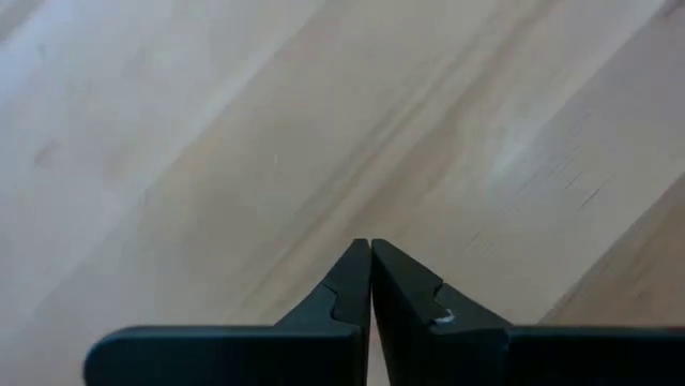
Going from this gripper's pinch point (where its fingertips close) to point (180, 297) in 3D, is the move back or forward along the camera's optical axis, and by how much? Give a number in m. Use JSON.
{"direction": "forward", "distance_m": 0.018}

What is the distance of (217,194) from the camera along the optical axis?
129mm

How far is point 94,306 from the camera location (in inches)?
5.12

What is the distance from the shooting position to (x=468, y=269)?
0.12 meters

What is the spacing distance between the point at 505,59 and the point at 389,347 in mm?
105

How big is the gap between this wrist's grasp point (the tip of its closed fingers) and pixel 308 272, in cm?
2.9

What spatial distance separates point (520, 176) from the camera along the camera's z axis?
120 mm

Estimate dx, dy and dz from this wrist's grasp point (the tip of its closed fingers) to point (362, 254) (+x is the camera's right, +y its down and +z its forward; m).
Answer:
(-0.005, -0.004, -0.017)

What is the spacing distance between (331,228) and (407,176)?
33 mm

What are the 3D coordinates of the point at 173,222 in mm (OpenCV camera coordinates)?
(-64, 10, 129)

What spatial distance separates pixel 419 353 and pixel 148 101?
0.429 ft

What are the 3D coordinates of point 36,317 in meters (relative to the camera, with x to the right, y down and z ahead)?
(-0.118, 0.047, 0.132)

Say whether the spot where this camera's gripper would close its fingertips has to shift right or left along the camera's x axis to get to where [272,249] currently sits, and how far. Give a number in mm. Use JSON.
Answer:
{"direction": "left", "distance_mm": 36}

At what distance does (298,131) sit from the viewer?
0.13m

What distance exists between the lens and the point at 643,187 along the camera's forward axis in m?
0.12

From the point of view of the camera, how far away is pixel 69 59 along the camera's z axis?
0.448 feet

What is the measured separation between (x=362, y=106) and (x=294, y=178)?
0.117 ft

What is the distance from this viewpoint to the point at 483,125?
0.401 ft

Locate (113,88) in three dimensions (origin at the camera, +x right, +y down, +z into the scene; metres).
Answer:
(-0.090, -0.042, 0.134)

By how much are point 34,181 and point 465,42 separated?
0.17 metres

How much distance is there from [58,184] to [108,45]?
0.191 ft

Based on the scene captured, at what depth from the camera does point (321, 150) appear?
12.6 cm
